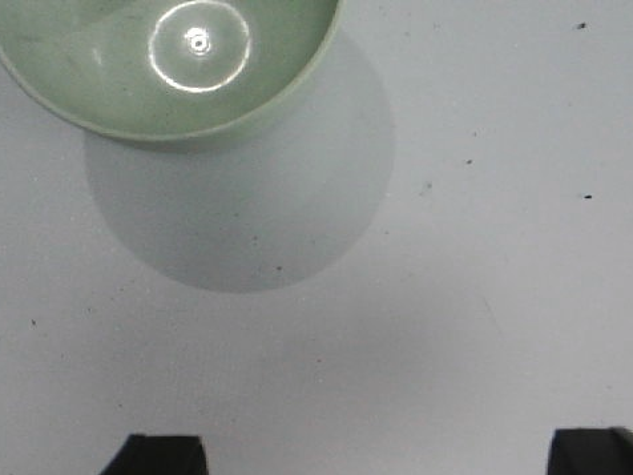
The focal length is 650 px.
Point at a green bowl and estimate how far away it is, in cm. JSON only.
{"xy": [161, 65], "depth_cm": 30.0}
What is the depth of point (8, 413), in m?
0.27
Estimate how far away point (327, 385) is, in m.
0.28
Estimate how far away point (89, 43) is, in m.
0.30
